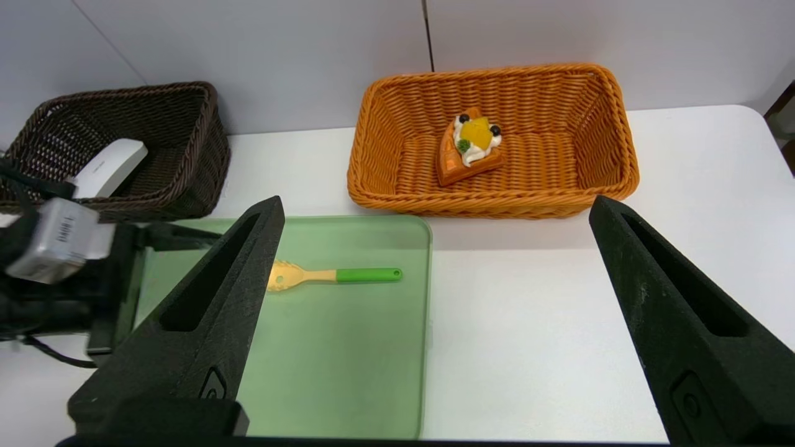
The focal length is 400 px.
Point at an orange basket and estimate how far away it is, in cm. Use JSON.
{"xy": [553, 104], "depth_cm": 50.2}
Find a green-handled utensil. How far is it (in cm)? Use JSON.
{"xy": [288, 275], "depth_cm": 48.1}
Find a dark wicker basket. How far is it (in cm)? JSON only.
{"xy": [164, 115], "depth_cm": 58.7}
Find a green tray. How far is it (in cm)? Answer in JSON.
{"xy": [335, 365], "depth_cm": 42.7}
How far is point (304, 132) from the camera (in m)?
0.618
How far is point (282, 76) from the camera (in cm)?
53.2
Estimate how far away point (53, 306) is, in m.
0.270
